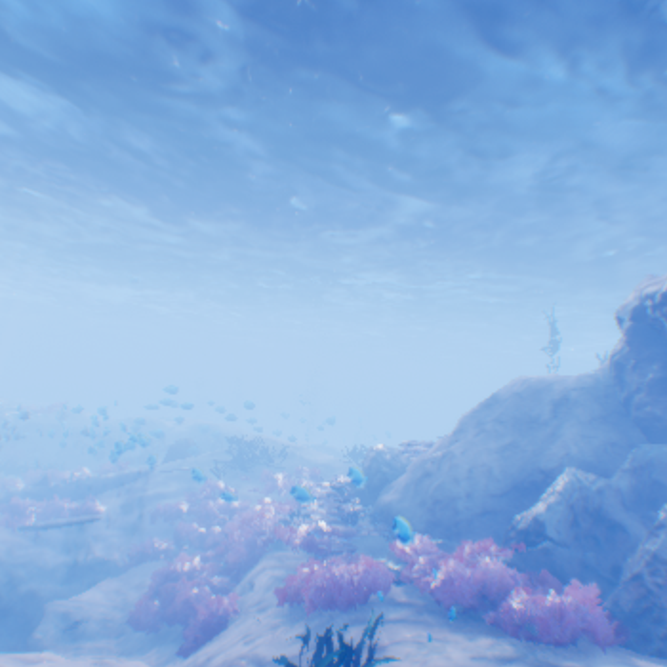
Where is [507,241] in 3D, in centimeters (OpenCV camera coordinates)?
(744, -381, 2725)

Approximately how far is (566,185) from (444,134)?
17.7 ft

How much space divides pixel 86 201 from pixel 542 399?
67.8 ft

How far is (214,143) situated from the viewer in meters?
19.3

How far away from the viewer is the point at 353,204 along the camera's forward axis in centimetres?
2403

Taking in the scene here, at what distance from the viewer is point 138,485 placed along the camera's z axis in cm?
2453

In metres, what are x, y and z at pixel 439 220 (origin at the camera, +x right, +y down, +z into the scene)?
(4.13, -4.35, 25.08)

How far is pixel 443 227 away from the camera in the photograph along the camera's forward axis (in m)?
26.1

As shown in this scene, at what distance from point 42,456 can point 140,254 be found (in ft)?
42.4

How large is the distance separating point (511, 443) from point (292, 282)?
28201 millimetres

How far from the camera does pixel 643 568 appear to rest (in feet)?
32.3

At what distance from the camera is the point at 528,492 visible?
13.8 meters

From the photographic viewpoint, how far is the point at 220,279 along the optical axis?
4216cm

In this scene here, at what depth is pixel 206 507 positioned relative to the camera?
20.9m

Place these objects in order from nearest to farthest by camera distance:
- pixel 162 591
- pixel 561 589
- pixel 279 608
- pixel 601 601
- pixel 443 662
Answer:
pixel 443 662 < pixel 561 589 < pixel 601 601 < pixel 279 608 < pixel 162 591

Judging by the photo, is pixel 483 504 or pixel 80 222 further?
pixel 80 222

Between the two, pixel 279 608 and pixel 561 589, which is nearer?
pixel 561 589

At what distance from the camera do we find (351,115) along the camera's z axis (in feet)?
54.9

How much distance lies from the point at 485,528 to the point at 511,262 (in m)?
19.5

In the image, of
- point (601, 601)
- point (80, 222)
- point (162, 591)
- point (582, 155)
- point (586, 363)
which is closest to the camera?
point (601, 601)

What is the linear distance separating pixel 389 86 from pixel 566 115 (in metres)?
4.50

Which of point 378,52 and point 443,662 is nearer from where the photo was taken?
point 443,662

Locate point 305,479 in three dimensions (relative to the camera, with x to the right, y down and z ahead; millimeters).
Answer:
(-1205, 6207, 25013)
